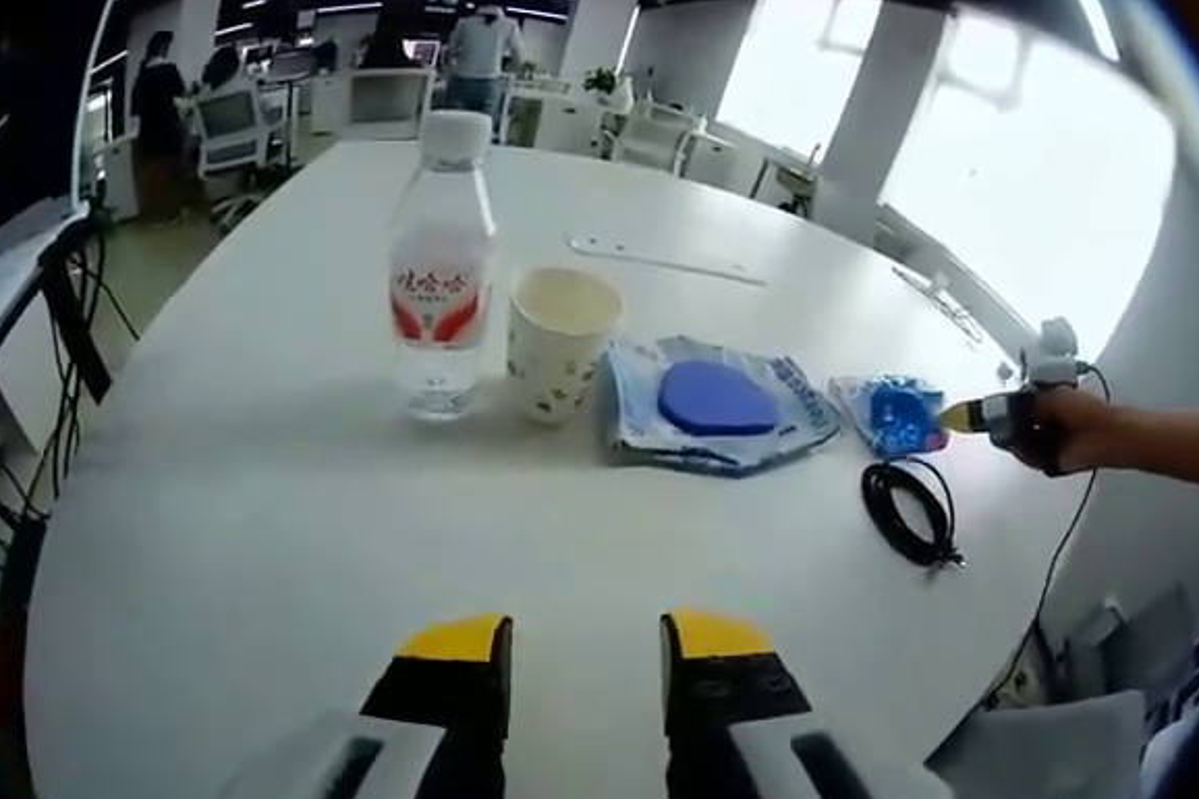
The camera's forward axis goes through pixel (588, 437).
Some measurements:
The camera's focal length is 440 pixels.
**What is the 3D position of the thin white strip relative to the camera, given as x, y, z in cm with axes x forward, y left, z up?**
(52.8, -9.7, 21.4)

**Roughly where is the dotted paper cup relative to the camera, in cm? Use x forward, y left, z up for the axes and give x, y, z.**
(22.3, 1.3, 4.2)

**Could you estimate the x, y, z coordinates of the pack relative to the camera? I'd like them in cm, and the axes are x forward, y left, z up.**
(36.4, -29.3, 1.6)

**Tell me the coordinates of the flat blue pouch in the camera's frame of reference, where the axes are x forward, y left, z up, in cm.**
(31.8, -9.2, 1.8)

